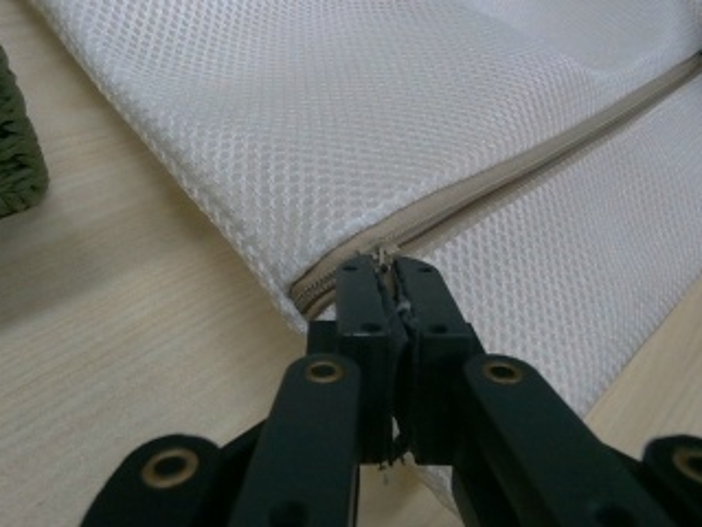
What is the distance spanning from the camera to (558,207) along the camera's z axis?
0.201 metres

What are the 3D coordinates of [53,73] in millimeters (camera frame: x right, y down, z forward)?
(-114, -73, 179)

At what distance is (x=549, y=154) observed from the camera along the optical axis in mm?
213

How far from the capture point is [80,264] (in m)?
0.142

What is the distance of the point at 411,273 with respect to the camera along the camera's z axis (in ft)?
0.331

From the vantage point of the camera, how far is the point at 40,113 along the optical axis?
0.550ft

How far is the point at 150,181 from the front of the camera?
16.7 cm

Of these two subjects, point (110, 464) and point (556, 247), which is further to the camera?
point (556, 247)

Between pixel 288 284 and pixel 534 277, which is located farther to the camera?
pixel 534 277

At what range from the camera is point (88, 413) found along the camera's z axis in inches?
4.78

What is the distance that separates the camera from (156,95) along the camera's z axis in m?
0.171

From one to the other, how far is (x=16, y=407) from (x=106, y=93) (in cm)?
11.3

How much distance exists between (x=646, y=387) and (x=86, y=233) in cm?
21.1

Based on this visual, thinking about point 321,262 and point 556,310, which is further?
point 556,310

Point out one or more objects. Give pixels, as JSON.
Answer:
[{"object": "beige zipper", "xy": [516, 165]}]

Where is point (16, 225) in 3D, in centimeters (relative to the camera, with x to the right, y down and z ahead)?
(-10.2, -1.2, 14.2)

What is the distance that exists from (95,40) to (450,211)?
0.148 meters

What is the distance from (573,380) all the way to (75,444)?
15.2cm
